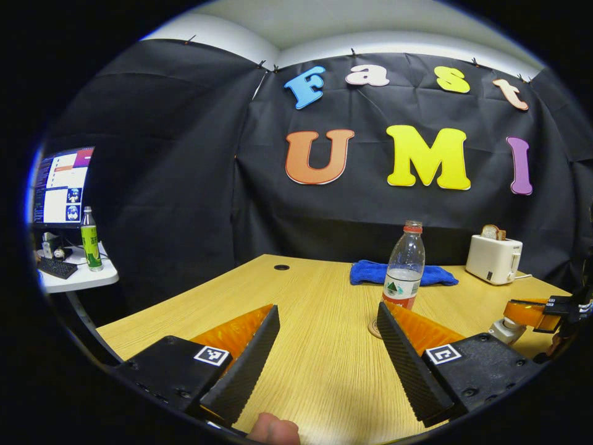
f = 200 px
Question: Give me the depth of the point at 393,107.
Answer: around 0.585 m

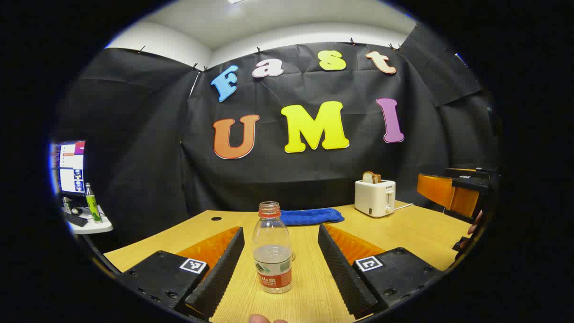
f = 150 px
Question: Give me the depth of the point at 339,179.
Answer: around 0.680 m

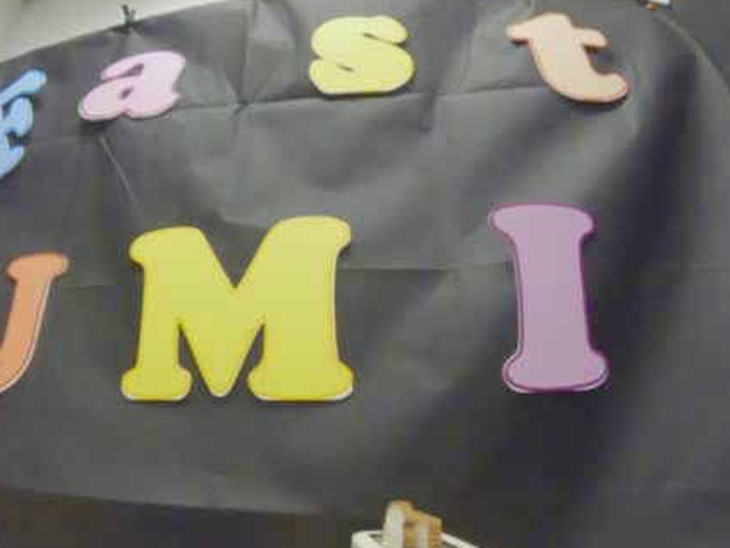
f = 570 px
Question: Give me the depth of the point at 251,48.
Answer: around 1.027 m

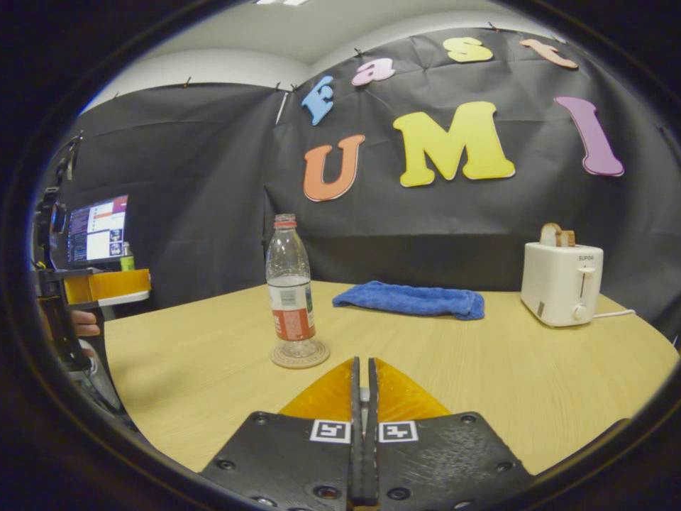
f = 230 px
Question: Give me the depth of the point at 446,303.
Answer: around 0.448 m

